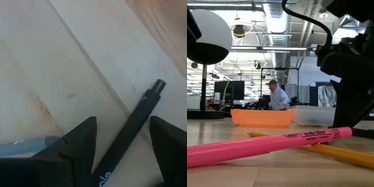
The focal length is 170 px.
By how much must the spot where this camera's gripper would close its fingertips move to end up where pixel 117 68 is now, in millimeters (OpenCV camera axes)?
(-4, -36, 3)

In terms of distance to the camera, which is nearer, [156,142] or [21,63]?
[156,142]

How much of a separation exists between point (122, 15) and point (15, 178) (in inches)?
4.39

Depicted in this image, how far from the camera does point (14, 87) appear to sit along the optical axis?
11.7 cm

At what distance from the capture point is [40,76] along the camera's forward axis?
0.380 feet

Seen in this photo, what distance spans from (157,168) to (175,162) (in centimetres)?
3.5

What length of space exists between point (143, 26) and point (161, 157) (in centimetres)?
8.4

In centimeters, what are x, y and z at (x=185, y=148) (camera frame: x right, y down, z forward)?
(3.6, 2.2, 6.4)

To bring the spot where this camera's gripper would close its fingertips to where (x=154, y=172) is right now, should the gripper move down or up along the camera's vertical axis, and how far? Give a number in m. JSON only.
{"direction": "down", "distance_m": 0.030}

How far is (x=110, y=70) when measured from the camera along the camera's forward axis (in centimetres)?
11.1

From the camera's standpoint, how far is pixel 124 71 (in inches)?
4.34

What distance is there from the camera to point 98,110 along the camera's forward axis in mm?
109

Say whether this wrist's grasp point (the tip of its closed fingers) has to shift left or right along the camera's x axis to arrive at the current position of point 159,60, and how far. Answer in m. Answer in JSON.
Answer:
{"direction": "right", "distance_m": 0.024}

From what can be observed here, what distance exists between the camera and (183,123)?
10.3 centimetres

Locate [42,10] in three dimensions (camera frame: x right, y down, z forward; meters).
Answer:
(-0.035, -0.058, 0.121)

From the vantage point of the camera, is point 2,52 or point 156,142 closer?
point 156,142

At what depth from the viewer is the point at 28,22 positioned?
12.1 centimetres

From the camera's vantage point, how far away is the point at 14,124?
0.374ft

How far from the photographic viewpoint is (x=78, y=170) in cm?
6.6

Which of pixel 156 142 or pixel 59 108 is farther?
pixel 59 108

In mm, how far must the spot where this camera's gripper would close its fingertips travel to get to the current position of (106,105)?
16

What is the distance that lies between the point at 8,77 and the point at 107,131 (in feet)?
0.247

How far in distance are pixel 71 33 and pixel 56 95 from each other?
0.043 meters

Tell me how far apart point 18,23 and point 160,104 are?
111 mm

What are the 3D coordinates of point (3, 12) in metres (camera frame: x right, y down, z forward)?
(-0.062, -0.057, 0.123)
